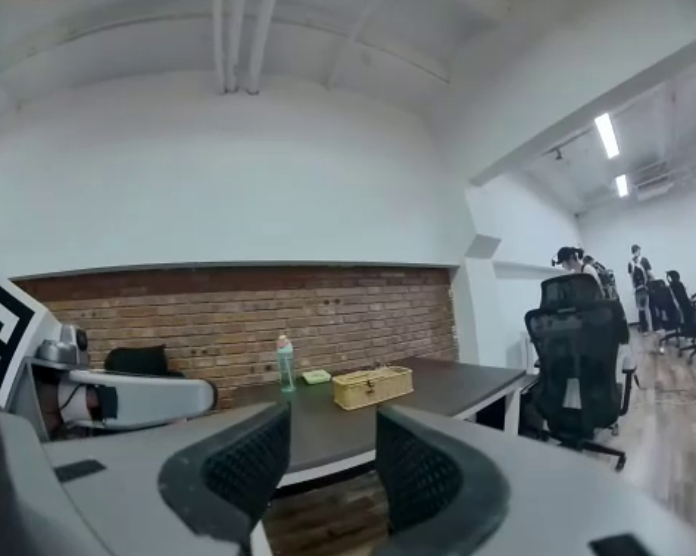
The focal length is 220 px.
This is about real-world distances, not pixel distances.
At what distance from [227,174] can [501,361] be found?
2479 mm

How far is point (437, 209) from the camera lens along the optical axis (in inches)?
69.94

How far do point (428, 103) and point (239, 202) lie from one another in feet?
7.11

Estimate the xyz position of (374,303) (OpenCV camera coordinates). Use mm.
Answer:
(181, 174, 1497)

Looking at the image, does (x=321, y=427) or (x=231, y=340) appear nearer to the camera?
(x=321, y=427)

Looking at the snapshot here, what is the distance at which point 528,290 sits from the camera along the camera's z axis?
2357mm

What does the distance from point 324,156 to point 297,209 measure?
48.1cm

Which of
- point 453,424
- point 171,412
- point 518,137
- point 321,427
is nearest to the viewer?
point 453,424

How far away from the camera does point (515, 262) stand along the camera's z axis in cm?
215.2

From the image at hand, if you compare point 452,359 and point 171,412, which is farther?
point 452,359

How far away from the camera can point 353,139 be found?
62.60 inches

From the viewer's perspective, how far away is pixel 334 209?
1370 mm

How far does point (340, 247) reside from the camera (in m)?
1.33

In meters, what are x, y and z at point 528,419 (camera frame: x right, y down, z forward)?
(1.175, 0.875, 1.038)

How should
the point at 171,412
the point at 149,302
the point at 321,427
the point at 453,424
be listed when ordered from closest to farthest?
the point at 453,424, the point at 171,412, the point at 321,427, the point at 149,302

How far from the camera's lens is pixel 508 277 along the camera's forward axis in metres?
2.17

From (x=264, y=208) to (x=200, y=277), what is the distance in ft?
1.73

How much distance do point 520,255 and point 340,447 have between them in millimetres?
2768

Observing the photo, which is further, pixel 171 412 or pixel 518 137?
pixel 518 137

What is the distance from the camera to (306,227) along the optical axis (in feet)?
4.16

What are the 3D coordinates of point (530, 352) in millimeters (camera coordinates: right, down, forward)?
(1954, 748, 1925)

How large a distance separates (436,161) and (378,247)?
4.059 feet

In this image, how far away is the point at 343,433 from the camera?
544 mm
